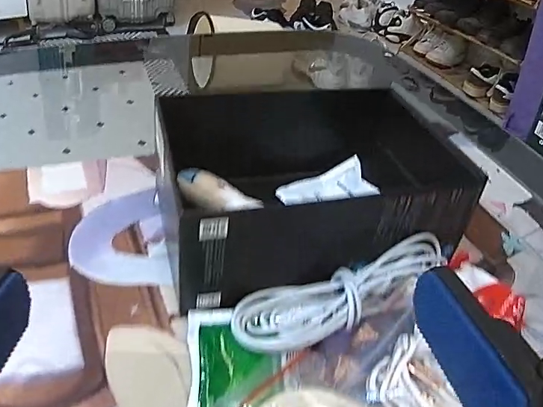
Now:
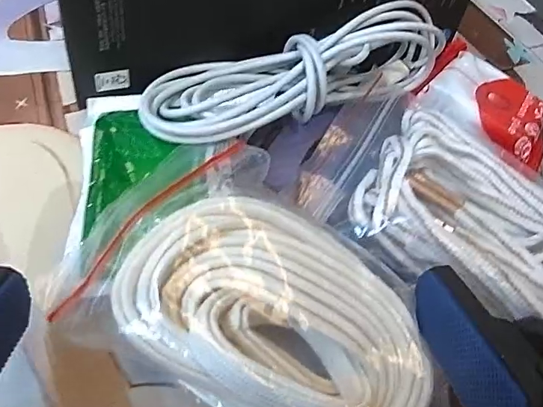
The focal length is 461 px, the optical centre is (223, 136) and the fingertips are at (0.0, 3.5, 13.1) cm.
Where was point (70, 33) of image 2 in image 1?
[182, 271]
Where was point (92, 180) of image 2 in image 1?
[200, 374]
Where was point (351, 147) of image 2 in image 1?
[376, 341]
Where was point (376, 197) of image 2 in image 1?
[385, 376]
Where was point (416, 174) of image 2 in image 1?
[415, 362]
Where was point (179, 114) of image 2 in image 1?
[261, 332]
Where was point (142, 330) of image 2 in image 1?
out of view
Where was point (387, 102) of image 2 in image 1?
[404, 311]
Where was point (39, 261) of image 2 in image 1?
out of view
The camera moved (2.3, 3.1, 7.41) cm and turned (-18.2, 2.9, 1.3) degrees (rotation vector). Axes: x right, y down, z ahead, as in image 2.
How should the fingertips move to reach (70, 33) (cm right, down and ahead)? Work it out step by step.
Match in image 1: (182, 271)
Lens distortion: too large to triangulate
Estimated depth ≈ 14.5 cm
Right of the camera ≈ -5.1 cm
Down from the camera ≈ -3.5 cm
From the fingertips = (right, down, depth) - fingertips = (-5.1, -3.5, 14.5) - (0.0, 3.5, 13.1) = (-5.1, -7.0, 1.4) cm
Between the fingers? no
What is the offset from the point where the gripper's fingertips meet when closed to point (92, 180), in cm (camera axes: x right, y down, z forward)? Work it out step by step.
Match in image 1: (200, 374)
Lens distortion: noticeable, but triangulation still works here
Corrected for the turn = (200, 374) rotated by (18.2, -2.9, -1.3) degrees = (183, 211)
Parallax in x = 183 - 92 = 91 px
Pixels from centre = 183 - 223 = -40 px
Depth = (focal length · move right - pixels from centre · move ahead) / parallax = (461 · 2.3 - (-40) · 7.41) / 91 = (1060.3 - (-296.4)) / 91 = 1356.7 / 91 = 14.9 cm
Right of the camera ≈ -4.4 cm
Down from the camera ≈ 1.5 cm
From the fingertips = (right, down, depth) - fingertips = (-4.4, 1.5, 14.9) - (0.0, 3.5, 13.1) = (-4.4, -2.0, 1.8) cm
Between the fingers? no
